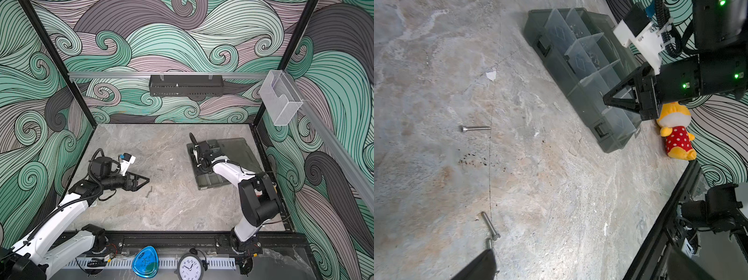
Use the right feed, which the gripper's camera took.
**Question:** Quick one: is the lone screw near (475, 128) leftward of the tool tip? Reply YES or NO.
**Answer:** YES.

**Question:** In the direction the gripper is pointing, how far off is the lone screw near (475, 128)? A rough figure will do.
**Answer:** The lone screw near (475, 128): 17 cm.

